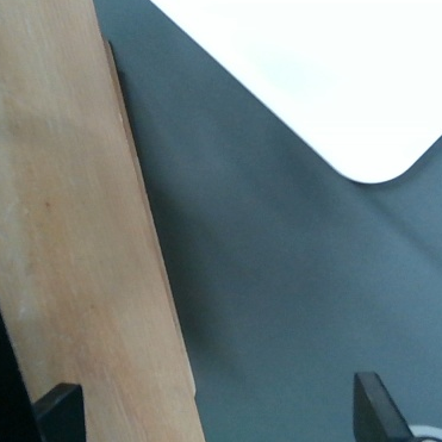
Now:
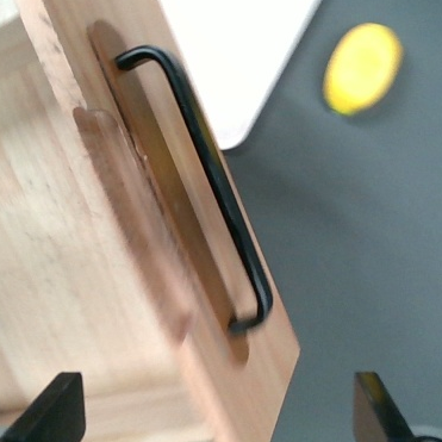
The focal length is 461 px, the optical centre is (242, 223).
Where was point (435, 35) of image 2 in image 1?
out of view
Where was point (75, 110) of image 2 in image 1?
out of view
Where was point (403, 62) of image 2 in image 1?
out of view
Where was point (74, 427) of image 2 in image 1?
on the gripper
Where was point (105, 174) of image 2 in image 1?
out of view
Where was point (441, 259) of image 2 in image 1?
out of view
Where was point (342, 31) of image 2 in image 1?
out of view
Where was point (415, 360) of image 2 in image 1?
out of view
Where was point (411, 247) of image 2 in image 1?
out of view
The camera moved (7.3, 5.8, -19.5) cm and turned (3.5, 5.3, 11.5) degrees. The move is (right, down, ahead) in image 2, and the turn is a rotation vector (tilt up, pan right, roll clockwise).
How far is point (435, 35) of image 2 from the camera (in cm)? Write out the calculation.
In image 1: out of view, so can't triangulate
Estimated depth ≈ 42.8 cm
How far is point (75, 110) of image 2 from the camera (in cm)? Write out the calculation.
In image 1: out of view, so can't triangulate
Estimated depth ≈ 16.0 cm
